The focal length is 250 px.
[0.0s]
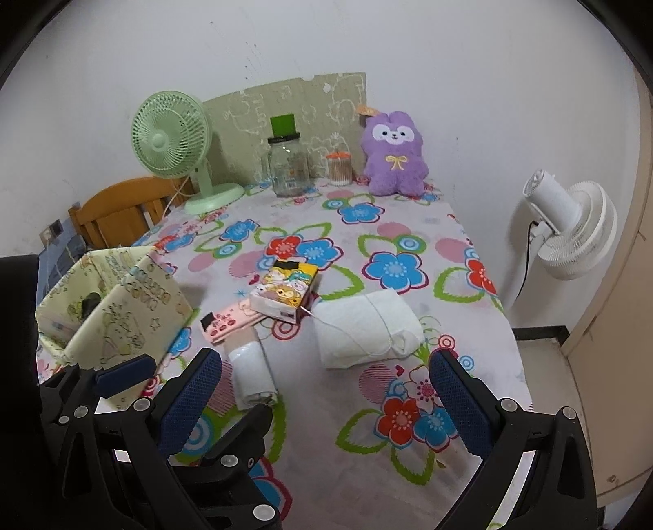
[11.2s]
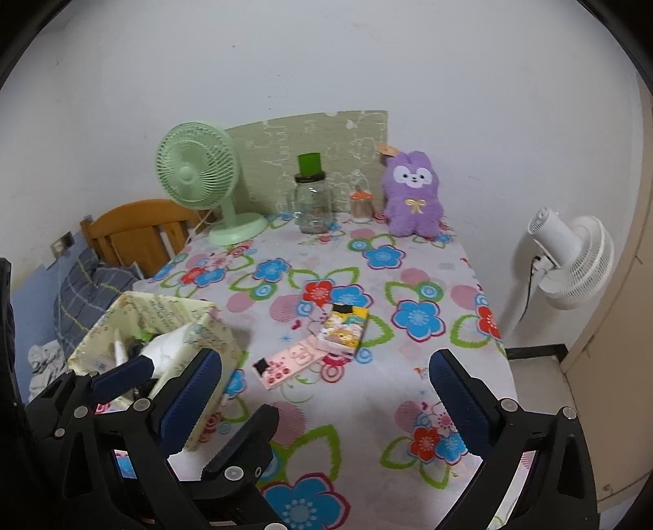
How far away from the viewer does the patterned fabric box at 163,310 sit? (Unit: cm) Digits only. 28.9
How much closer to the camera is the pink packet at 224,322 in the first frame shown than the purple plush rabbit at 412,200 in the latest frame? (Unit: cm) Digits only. 26.4
